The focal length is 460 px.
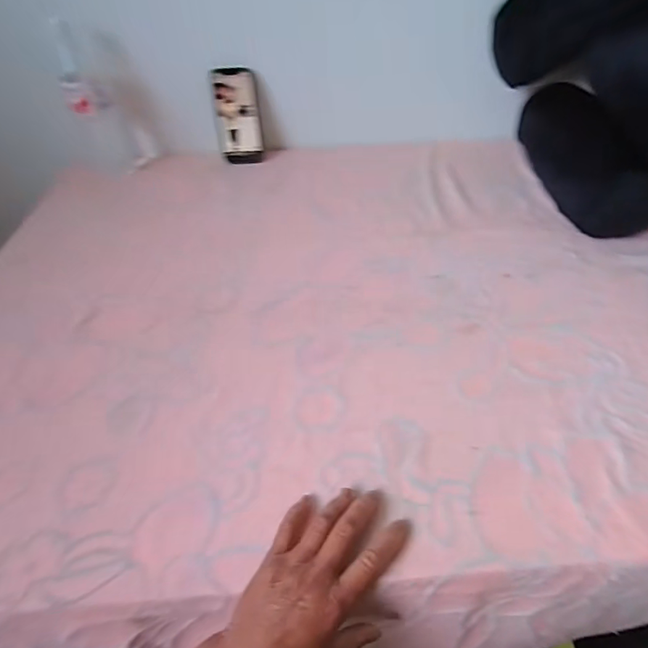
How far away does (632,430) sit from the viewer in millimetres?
396

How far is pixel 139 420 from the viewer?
1.590ft

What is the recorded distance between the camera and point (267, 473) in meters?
0.422

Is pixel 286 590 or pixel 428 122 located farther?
pixel 428 122

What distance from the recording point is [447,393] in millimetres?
453

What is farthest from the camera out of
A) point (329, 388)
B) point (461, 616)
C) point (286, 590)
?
point (329, 388)

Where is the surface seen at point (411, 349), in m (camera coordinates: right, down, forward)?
(0.100, 0.030, 0.503)

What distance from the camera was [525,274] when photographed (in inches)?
23.04

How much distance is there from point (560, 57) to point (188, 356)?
0.709 m

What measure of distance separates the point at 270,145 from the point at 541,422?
70.5 centimetres

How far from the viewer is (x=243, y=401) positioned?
485mm

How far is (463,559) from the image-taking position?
33.2 centimetres

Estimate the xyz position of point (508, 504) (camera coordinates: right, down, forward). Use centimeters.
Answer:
(15.8, 15.5, 36.3)

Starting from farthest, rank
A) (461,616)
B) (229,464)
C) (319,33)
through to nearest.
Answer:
(319,33) > (229,464) > (461,616)

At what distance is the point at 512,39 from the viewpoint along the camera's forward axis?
0.730 metres

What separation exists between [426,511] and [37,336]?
0.490 metres

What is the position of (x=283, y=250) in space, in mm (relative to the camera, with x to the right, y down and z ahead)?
(-55, -104, 693)

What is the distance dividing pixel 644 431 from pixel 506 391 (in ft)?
0.433

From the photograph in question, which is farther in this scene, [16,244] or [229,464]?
[16,244]

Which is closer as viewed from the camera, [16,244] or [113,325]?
[113,325]

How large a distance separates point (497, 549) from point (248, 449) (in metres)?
0.242

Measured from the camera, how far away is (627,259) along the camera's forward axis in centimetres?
58.4

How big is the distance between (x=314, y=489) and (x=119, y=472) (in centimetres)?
18.5
